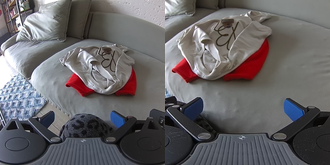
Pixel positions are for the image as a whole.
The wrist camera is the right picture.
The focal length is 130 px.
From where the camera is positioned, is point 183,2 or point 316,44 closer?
point 316,44

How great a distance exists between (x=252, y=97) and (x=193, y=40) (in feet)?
0.987

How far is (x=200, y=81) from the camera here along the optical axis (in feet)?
1.116

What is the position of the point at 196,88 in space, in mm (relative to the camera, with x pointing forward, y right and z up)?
(327, -139, -17)

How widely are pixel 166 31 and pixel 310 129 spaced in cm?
84.5

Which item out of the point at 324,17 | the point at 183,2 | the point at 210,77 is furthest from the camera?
the point at 183,2

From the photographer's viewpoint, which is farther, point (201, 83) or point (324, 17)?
point (324, 17)

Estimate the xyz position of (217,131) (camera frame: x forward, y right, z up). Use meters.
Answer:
(0.266, -0.067, -0.110)

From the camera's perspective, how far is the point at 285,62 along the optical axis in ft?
1.290

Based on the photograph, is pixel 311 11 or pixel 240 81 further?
pixel 311 11

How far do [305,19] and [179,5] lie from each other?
0.752 metres

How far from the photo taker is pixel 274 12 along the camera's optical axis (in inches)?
22.43

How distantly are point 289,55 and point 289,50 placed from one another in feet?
0.095

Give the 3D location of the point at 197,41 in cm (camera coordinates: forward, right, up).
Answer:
(40.1, -17.3, 14.2)

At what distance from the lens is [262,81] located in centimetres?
33.9

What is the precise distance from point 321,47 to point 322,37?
0.091 metres

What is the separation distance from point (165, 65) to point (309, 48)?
566 millimetres

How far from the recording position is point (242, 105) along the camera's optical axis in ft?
0.956

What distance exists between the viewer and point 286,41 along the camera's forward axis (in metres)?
0.466

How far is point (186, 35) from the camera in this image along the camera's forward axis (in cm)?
41.8

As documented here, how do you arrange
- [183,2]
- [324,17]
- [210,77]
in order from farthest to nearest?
1. [183,2]
2. [324,17]
3. [210,77]

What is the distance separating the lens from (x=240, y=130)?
25.6cm

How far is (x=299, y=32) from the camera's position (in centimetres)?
51.0
